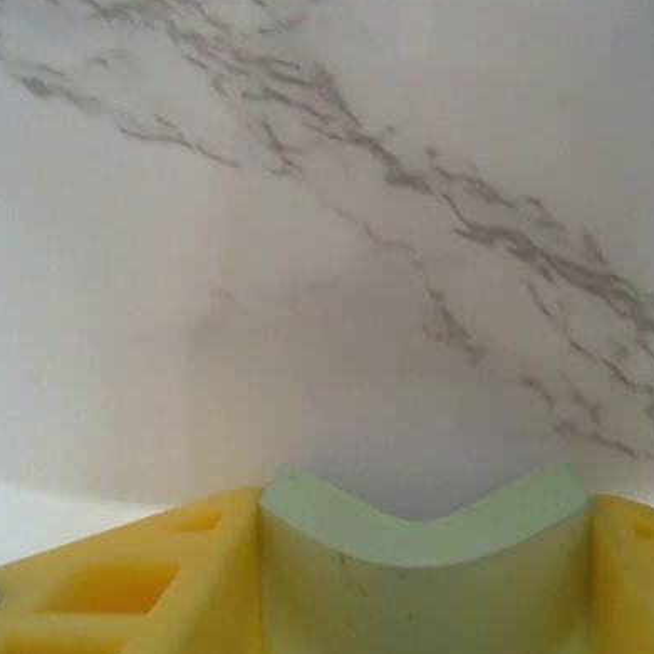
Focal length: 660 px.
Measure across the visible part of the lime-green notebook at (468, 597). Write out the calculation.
Physical size ≈ 4.3 cm
Opposite edges: (262, 597), (589, 597)
Size in pixels = 589 - 262 = 327 px
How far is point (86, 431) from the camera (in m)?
0.091
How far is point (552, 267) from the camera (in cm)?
8.6
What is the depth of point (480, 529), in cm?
8.4
